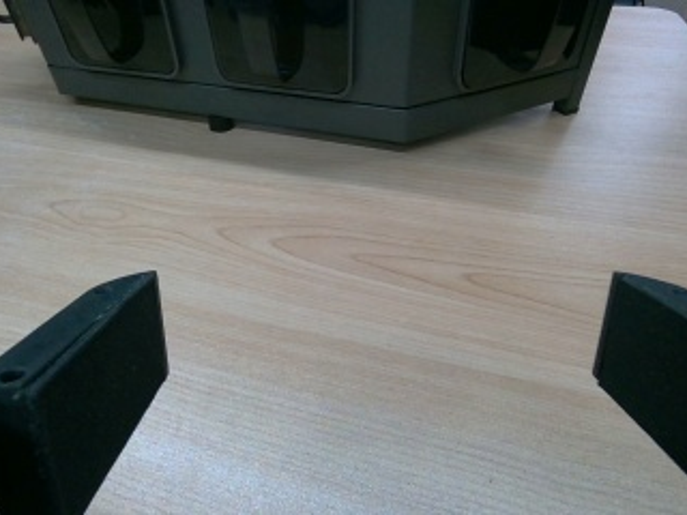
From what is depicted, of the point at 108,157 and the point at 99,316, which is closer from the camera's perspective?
the point at 99,316

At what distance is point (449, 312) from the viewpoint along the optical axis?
20.7 centimetres

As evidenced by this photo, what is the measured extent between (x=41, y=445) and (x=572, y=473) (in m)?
0.155

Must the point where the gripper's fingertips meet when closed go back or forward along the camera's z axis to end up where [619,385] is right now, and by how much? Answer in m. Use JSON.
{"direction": "back", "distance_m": 0.022}

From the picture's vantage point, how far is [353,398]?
6.89 inches

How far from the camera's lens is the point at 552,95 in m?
0.339

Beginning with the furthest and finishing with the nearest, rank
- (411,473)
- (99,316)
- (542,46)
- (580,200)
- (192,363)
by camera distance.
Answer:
1. (542,46)
2. (580,200)
3. (192,363)
4. (411,473)
5. (99,316)

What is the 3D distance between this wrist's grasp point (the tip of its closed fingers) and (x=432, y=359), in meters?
0.088

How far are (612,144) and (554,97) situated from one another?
55 millimetres

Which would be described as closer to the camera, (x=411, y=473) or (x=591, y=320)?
(x=411, y=473)

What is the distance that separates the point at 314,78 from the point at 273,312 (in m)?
0.160

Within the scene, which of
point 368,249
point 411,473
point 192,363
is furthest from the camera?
point 368,249

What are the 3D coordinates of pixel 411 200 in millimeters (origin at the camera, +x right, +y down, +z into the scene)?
(39, -33, 271)

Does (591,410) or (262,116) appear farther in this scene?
(262,116)

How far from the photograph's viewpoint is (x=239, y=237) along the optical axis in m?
0.248

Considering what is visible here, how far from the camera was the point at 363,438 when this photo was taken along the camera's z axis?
163 millimetres

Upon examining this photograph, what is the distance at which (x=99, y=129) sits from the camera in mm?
346

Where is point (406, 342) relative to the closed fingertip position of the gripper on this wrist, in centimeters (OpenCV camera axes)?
(1.9, 2.9, 8.2)

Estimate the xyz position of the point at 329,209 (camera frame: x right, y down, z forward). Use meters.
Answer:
(-0.008, -0.027, 0.266)

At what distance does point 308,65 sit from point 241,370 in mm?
194

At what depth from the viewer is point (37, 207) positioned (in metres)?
0.273

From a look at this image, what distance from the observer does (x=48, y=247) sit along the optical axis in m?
0.244

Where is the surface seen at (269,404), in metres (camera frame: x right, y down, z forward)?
(-0.028, 0.055, 0.173)

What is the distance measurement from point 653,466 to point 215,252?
0.202 m

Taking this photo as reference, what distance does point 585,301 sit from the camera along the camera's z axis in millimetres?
210

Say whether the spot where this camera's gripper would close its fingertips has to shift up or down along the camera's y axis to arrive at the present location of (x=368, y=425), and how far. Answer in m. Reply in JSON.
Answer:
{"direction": "down", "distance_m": 0.054}

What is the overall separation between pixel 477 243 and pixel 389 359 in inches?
3.46
